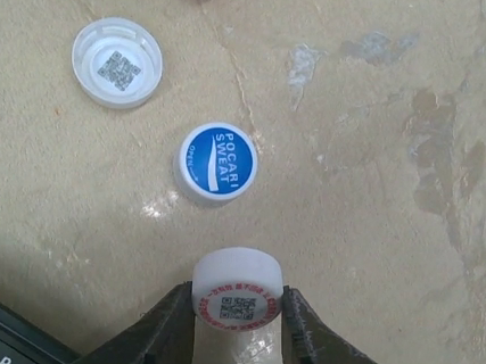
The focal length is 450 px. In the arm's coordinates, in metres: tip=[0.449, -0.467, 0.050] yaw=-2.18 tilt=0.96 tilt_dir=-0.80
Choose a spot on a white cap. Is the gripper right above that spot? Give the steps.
White cap: at (115, 55)
Going straight down, the gripper lands at: (236, 294)
Gap right in the picture ≈ -0.043 m
Gap up in the picture ≈ 0.084 m
Picture right, in the arm's axes = (cos(yaw), sin(yaw)) = (cos(-2.18), sin(-2.18)) = (-0.572, -0.820)
Picture up, in the arm's axes = (-sin(yaw), cos(yaw)) = (0.820, -0.572)
Move = gap right × picture right + gap up × picture up = -0.043 × (-0.572, -0.820) + 0.084 × (0.820, -0.572) = (0.093, -0.013) m
New position = tip + move = (0.449, -0.467) + (0.093, -0.013) = (0.542, -0.480) m
Distance to move = √(0.093² + (-0.013)²) = 0.094 m
Lined up (within 0.02 m)? 0.094 ≥ 0.02, so no
